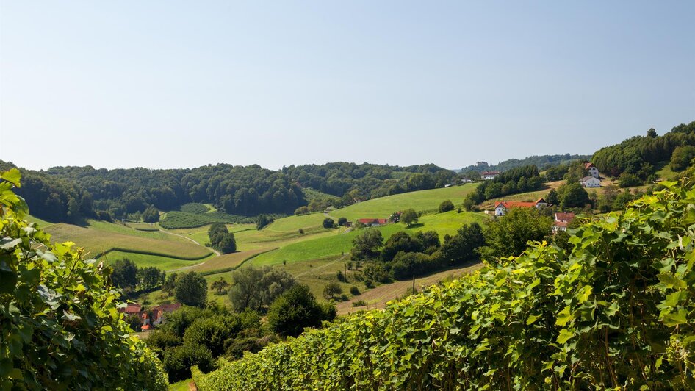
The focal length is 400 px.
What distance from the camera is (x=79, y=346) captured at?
2.91 m

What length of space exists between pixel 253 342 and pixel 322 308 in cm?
830

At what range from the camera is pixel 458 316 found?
4.38 metres

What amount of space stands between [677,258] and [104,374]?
425 cm

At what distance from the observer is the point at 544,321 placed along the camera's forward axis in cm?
319

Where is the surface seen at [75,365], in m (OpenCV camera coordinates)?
(-1.87, 1.17, 2.78)

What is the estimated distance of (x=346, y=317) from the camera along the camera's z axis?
9305 mm

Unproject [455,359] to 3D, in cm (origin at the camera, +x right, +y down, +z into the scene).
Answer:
(114, 173, 427)

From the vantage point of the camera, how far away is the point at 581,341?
107 inches

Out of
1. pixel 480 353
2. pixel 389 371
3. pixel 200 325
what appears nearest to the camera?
pixel 480 353

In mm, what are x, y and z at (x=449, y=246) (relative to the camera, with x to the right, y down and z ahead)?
(20150, 10039, 79438)

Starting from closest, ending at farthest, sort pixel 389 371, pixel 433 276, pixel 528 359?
pixel 528 359
pixel 389 371
pixel 433 276

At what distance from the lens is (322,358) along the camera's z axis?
8.40 meters

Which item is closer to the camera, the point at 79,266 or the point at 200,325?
the point at 79,266

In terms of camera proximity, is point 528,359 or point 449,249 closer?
point 528,359

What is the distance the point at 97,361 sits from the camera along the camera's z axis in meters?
3.25

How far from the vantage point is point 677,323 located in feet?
6.43

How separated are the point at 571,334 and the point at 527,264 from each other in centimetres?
97

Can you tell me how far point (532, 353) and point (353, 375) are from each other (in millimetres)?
4092

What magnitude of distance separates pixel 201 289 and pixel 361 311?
76.1 metres

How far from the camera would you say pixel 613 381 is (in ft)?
8.89

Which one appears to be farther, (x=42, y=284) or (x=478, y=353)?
(x=478, y=353)

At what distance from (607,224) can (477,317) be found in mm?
1697
